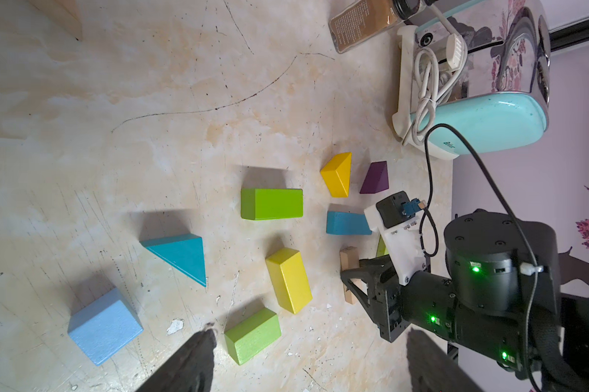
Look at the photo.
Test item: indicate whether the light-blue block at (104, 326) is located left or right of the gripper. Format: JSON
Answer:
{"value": "left"}
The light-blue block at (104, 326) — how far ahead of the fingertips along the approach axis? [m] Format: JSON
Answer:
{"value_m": 0.049}
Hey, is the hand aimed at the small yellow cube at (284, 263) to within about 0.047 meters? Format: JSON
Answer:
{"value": false}
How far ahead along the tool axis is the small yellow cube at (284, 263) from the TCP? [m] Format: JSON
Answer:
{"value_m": 0.145}
